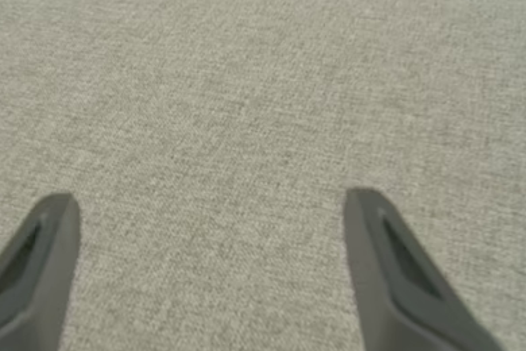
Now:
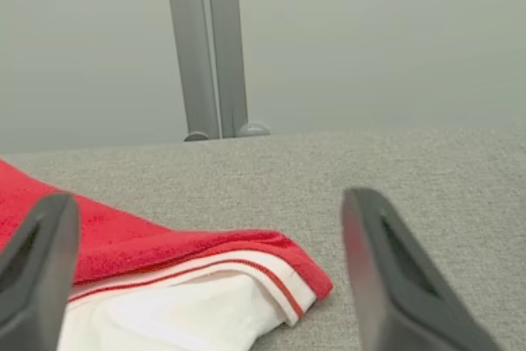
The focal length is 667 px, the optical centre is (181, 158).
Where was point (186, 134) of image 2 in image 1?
out of view
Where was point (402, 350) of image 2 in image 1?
on the gripper
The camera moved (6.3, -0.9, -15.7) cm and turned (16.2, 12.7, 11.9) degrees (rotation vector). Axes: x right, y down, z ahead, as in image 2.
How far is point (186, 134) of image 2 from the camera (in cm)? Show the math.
In image 1: out of view, so can't triangulate
Depth: about 79.6 cm
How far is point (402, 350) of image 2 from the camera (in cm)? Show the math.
In image 1: it moves with the camera, so can't triangulate
Depth: about 8.1 cm
